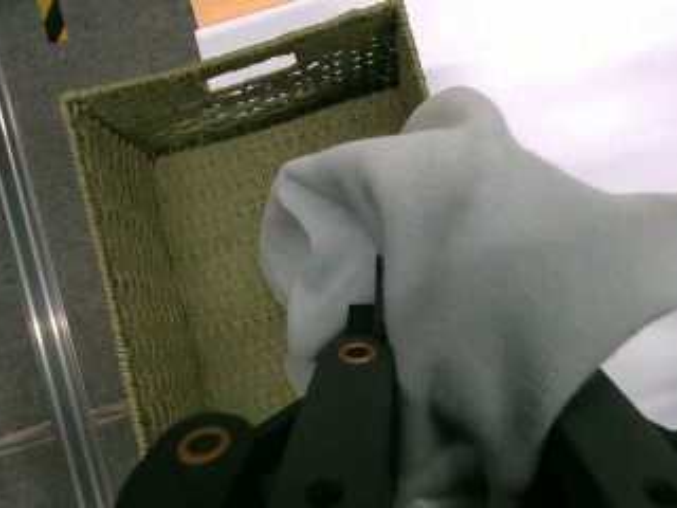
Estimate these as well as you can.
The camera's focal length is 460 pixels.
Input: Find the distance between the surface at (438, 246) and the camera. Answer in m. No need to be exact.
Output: 0.07 m
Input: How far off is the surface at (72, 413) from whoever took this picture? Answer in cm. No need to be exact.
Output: 117 cm
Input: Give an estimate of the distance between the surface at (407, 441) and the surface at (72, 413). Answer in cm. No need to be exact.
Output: 132 cm
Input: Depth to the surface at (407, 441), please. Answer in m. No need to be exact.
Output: 0.07 m
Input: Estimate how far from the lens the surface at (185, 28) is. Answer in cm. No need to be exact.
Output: 117 cm
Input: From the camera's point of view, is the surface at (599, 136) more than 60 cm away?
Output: no
